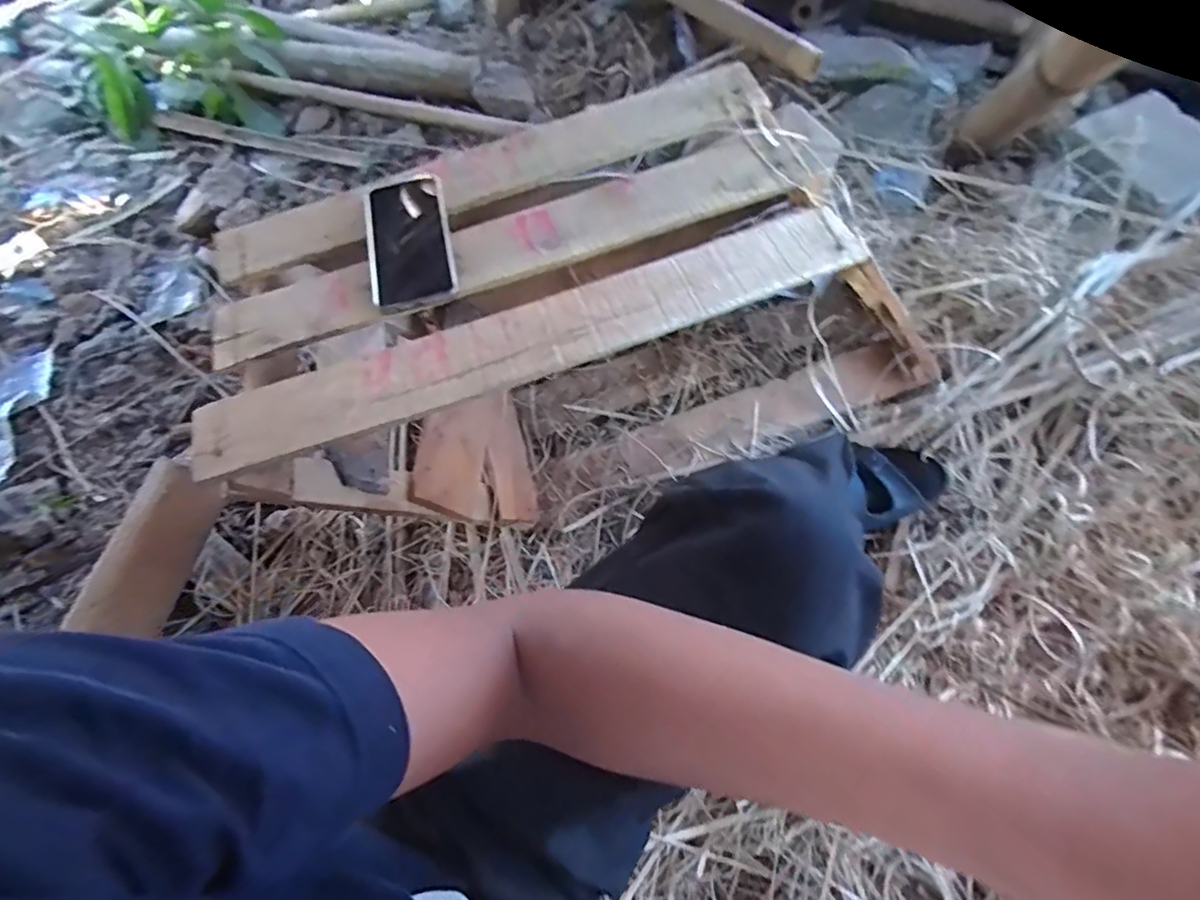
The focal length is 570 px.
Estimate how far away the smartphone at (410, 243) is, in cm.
56.1
